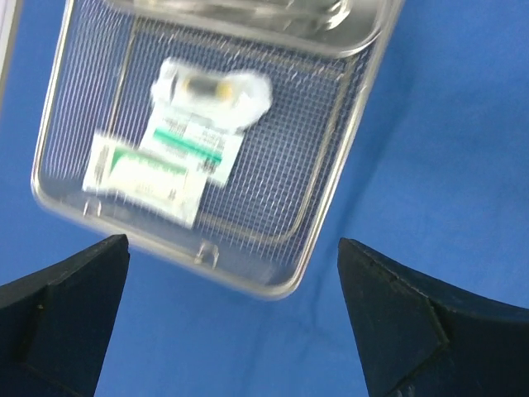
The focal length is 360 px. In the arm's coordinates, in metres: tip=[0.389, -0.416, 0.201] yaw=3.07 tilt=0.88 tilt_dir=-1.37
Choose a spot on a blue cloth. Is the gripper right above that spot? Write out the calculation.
Blue cloth: at (463, 193)
Spot straight below the gripper: (295, 214)
Gap right in the picture: about 0.130 m
Gap up in the picture: about 0.018 m
Picture right, in the arm's axes = (cos(yaw), sin(yaw)) = (cos(3.07), sin(3.07)) = (-0.997, 0.072)
Picture up, in the arm's axes = (-sin(yaw), cos(yaw)) = (-0.072, -0.997)
Move = gap right * picture right + gap up * picture up = 0.130 * (-0.997, 0.072) + 0.018 * (-0.072, -0.997) = (-0.131, -0.009) m
Target = tip + move = (0.389, -0.416) + (-0.131, -0.009) = (0.258, -0.425) m
Distance to move = sqrt((-0.131)^2 + (-0.009)^2) = 0.131 m
Lined up (within 0.02 m)? 0.131 >= 0.02, so no
